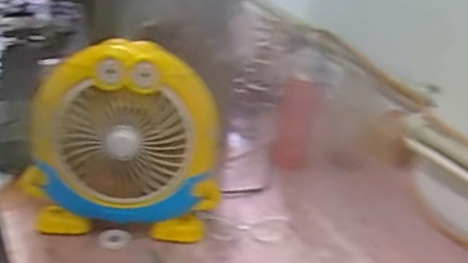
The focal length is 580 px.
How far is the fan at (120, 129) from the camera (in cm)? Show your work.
Edge pixels: (152, 42), (154, 238)
Physical size ≈ 27.6 cm
Size in pixels = √((154 − 152)² + (238 − 42)²) = 196 px
Distance from the camera = focal length × physical size / size in pixels = 580 × 27.6 / 196 = 81.7 cm
